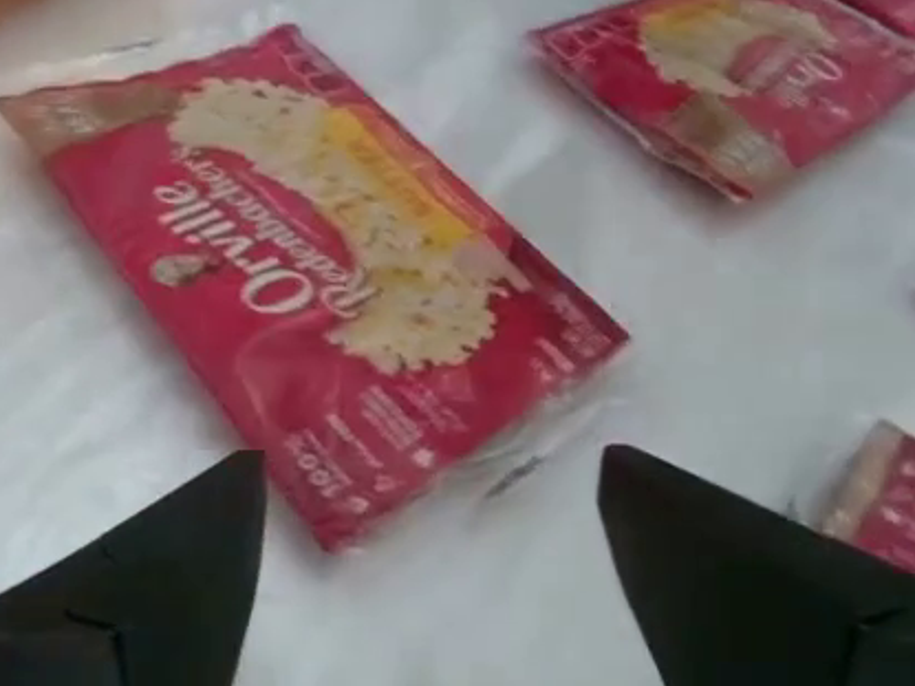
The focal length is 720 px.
- Work out how far the packet at (386, 334) is from the camera's viewpoint.
A: 4.4 cm B: 36.4 cm C: 8.8 cm D: 18.0 cm
- D
- How much left-right adjustment before the fingers are lined up with the packet at (386, 334) (cm)?
- left by 0.6 cm
